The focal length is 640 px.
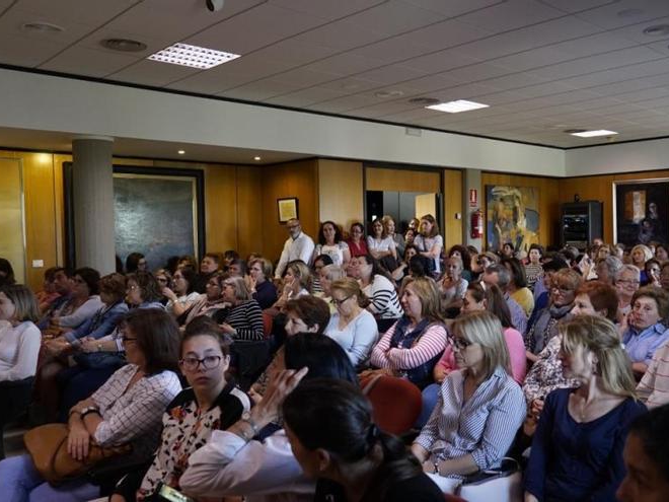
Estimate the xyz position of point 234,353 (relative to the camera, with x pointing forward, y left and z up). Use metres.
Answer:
(4.93, 0.76, -0.78)

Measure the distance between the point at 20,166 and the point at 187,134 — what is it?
2.41 m

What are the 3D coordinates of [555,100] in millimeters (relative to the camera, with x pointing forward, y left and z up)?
(8977, -3170, 2147)

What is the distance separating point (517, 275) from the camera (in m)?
5.64

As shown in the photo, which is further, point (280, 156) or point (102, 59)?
point (280, 156)

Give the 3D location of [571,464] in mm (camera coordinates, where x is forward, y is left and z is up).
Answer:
(2400, -907, -820)

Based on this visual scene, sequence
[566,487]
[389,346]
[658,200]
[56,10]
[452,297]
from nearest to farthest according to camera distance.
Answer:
1. [566,487]
2. [389,346]
3. [56,10]
4. [452,297]
5. [658,200]

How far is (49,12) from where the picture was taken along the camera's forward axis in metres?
5.41

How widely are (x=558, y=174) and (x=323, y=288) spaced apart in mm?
9231

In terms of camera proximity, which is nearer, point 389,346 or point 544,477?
point 544,477

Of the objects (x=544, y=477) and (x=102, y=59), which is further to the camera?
(x=102, y=59)

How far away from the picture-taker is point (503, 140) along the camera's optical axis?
12.8 meters

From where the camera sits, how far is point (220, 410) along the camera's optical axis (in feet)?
8.13

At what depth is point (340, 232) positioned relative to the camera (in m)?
10.1

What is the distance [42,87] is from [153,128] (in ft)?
4.26

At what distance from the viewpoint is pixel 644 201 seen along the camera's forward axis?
511 inches

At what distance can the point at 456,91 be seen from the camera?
8380 mm

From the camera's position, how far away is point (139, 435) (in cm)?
290

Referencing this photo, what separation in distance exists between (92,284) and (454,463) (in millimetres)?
4678

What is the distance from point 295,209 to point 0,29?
530 centimetres

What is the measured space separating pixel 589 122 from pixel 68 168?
27.4ft

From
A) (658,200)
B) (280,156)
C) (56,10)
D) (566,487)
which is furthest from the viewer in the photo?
(658,200)

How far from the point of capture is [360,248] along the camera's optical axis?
977 centimetres
